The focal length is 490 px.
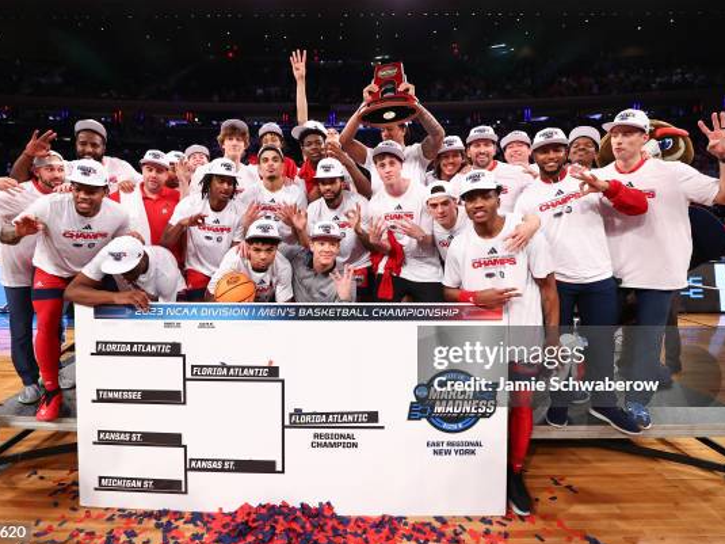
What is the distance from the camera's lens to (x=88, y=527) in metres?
2.74

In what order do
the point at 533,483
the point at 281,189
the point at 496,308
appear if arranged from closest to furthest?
the point at 496,308 → the point at 533,483 → the point at 281,189

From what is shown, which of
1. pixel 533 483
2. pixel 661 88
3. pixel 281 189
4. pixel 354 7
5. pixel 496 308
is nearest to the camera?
pixel 496 308

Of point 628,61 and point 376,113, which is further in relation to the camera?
point 628,61

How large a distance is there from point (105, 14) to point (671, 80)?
19797 mm

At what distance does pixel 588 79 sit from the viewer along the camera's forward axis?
19.5 m

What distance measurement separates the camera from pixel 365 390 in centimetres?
278

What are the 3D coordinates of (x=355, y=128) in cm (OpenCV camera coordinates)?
(-6, -121, 417)

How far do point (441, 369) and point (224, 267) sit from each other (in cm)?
162

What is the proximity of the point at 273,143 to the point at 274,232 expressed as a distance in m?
1.15

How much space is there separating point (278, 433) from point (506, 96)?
63.1ft

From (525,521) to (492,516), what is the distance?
20cm

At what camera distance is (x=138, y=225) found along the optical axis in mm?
3887

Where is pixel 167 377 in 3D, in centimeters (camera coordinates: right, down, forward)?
(-112, 61, 280)

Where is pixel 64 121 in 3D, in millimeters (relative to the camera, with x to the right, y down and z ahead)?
(-12411, -6259, 20102)

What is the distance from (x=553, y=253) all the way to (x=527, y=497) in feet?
5.12

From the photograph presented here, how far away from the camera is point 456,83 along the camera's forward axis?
21.2 meters

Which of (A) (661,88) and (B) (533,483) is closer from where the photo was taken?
(B) (533,483)

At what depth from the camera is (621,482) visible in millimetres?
3419

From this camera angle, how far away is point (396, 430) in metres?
2.80

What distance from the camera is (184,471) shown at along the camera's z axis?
284 centimetres

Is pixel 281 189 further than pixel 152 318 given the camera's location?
Yes

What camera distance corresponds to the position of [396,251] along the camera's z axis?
361 cm
